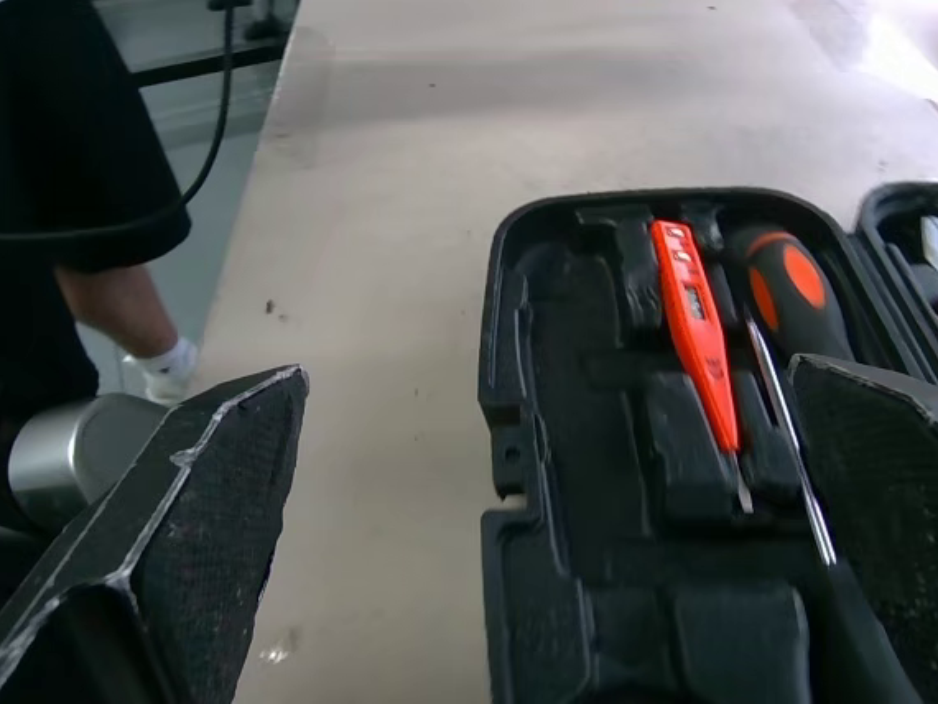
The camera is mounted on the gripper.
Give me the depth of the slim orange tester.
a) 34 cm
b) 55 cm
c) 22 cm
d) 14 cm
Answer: c) 22 cm
